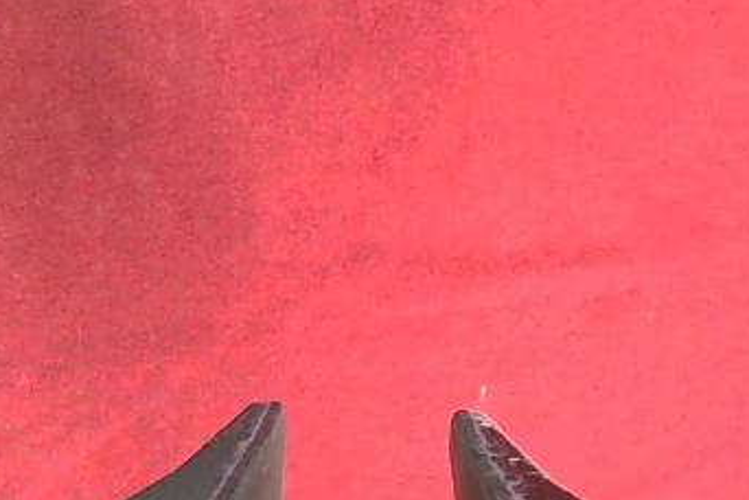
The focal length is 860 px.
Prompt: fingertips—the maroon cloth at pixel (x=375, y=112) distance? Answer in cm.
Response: About 9.9 cm.

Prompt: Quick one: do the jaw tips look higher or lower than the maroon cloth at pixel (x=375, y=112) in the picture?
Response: Lower.

